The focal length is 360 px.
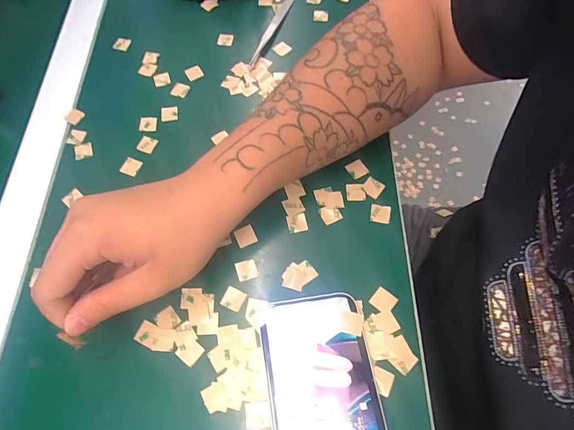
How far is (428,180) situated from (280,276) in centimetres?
101.6

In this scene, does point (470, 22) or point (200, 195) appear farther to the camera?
point (470, 22)

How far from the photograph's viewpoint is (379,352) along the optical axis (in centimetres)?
25.4

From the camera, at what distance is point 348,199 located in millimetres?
306

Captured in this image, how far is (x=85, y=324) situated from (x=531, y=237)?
29.4 cm

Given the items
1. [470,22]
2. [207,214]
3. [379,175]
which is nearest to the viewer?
[207,214]

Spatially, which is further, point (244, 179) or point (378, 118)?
point (378, 118)

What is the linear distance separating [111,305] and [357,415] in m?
0.166

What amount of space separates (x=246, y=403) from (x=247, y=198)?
0.135 m

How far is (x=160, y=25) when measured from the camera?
0.383 metres

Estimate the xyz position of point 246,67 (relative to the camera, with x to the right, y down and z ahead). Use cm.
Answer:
(-4.1, -14.8, 36.3)

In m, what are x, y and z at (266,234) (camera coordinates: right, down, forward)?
(-0.017, 0.016, 0.292)

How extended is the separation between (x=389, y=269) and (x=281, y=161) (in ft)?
0.379

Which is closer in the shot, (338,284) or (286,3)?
(338,284)

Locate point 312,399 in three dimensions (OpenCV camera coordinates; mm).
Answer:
(16, 119, 236)

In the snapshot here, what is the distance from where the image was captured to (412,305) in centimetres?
27.0

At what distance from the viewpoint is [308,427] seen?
228 millimetres

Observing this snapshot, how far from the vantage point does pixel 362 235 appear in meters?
0.291

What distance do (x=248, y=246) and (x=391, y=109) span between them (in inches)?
6.02

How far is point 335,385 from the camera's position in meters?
0.239

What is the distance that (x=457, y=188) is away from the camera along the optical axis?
1168mm

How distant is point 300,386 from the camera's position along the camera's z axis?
0.239 m

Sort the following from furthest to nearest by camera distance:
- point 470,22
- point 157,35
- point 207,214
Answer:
point 157,35 > point 470,22 > point 207,214
